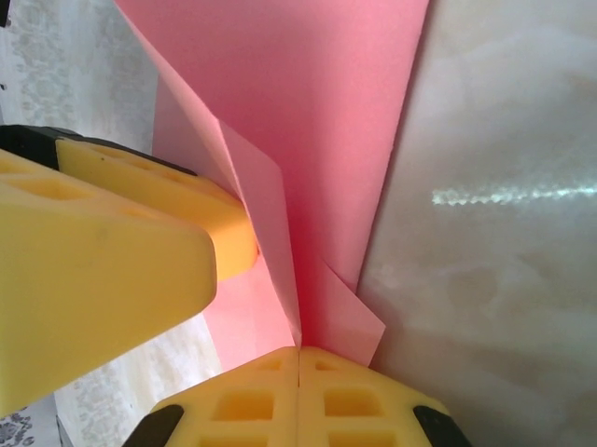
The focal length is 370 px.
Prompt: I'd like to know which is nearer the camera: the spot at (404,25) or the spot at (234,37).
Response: spot at (404,25)

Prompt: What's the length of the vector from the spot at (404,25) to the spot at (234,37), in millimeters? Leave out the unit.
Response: 50

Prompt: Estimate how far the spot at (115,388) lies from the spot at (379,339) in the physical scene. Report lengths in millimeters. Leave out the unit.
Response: 256

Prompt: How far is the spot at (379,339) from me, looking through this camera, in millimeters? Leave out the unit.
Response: 80

